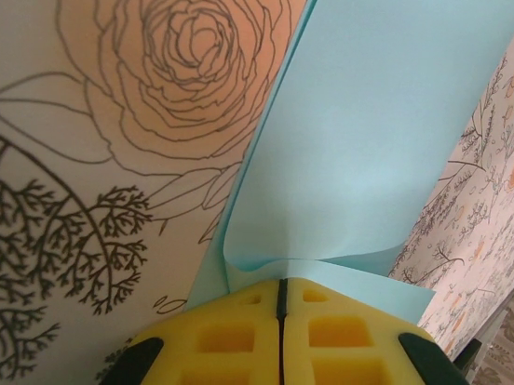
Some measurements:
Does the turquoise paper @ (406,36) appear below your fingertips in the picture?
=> no
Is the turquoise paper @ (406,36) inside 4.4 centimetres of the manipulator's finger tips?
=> no
